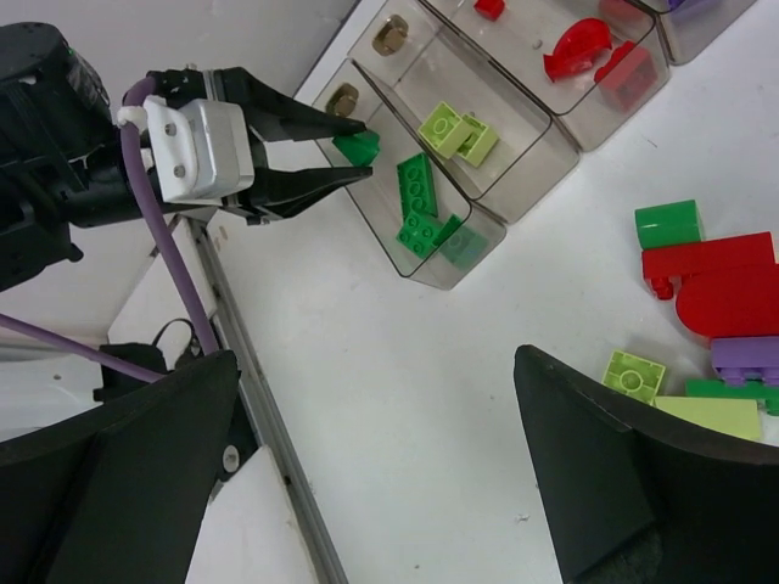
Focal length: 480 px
**Question:** fingertips to the green block seen at (663, 225) under 0.5 m?
A) No
B) Yes
**Answer:** B

**Question:** fingertips to the purple brick seen at (743, 359) under 0.42 m?
A) Yes
B) No
**Answer:** A

